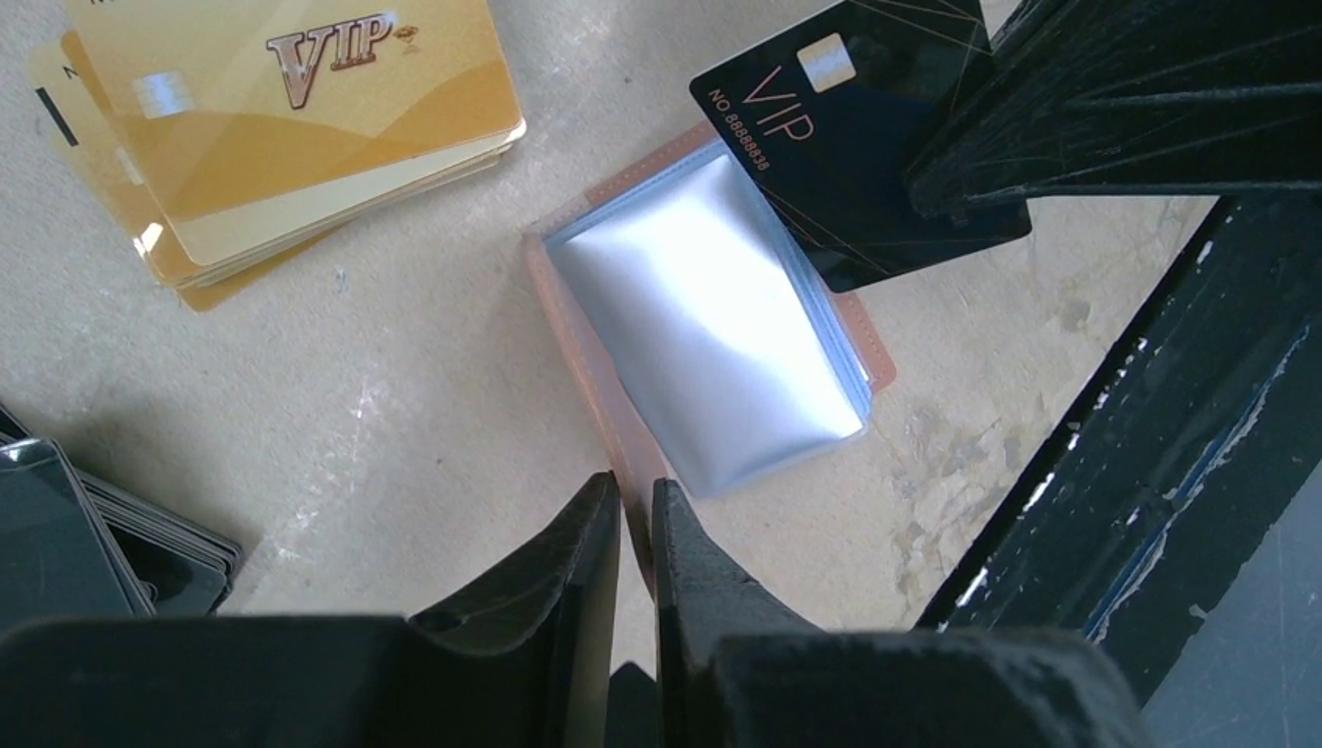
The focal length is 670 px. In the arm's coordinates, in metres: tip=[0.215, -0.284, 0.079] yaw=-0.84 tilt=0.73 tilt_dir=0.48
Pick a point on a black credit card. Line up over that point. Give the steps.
Black credit card: pixel (823, 102)
Going straight down, the gripper lands at: (605, 437)
Error right in the image ≈ 0.038 m
Error up in the image ≈ 0.083 m
Image right, in the arm's axes = (cos(yaw), sin(yaw)) = (cos(-0.84), sin(-0.84)) = (0.667, -0.745)
Image up, in the arm's axes = (-sin(yaw), cos(yaw)) = (0.745, 0.667)
Move = error right × image right + error up × image up = 0.038 × (0.667, -0.745) + 0.083 × (0.745, 0.667) = (0.087, 0.027) m
Target = tip + move = (0.215, -0.284) + (0.087, 0.027) = (0.302, -0.257) m
Length of the move = √(0.087² + 0.027²) = 0.091 m
Lined up before moving (within 0.02 m)? 0.091 ≥ 0.02, so no
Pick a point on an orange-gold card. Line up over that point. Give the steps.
Orange-gold card: pixel (273, 97)
Going straight down, the gripper lands at: (605, 437)
Error right in the image ≈ -0.078 m
Error up in the image ≈ 0.088 m
Image right, in the arm's axes = (cos(yaw), sin(yaw)) = (cos(-0.84), sin(-0.84)) = (0.667, -0.745)
Image up, in the arm's axes = (-sin(yaw), cos(yaw)) = (0.745, 0.667)
Move = error right × image right + error up × image up = -0.078 × (0.667, -0.745) + 0.088 × (0.745, 0.667) = (0.014, 0.117) m
Target = tip + move = (0.215, -0.284) + (0.014, 0.117) = (0.229, -0.167) m
Length of the move = √(0.014² + 0.117²) = 0.118 m
Lined up before moving (within 0.02 m)? 0.118 ≥ 0.02, so no
